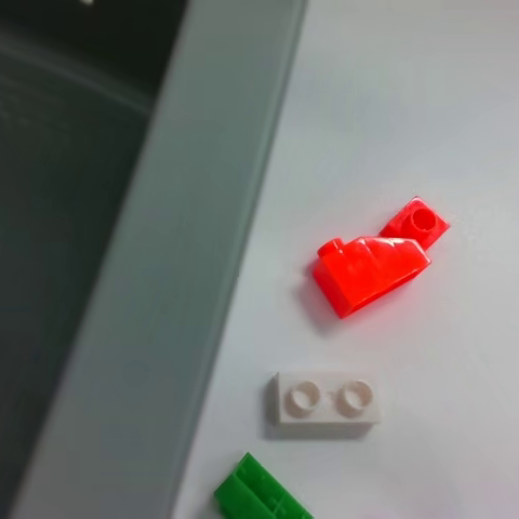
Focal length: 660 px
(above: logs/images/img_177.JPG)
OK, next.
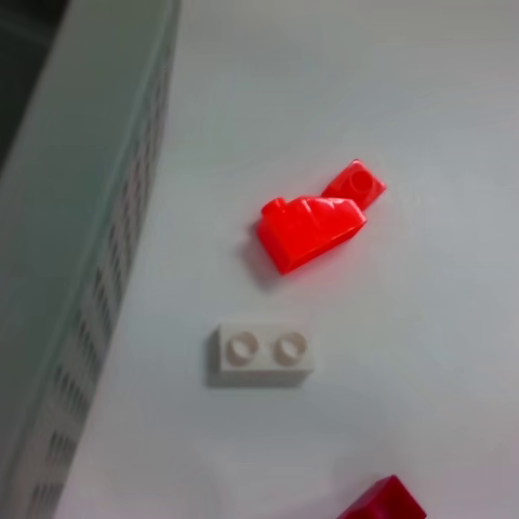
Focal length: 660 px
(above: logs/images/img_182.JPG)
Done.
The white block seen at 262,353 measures 0.021m across.
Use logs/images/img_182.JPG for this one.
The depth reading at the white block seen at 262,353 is 0.212m.
